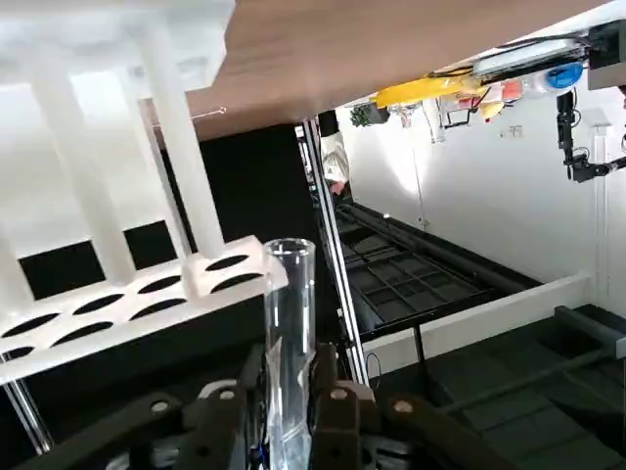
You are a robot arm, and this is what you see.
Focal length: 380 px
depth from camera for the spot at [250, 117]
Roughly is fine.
62 cm.
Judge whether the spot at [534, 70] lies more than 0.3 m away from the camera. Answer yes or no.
Yes.
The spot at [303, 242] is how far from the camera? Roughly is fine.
14 cm.
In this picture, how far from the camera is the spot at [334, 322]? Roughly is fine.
144 cm.
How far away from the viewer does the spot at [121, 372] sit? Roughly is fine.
133 cm.
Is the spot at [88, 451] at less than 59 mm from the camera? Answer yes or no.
No.
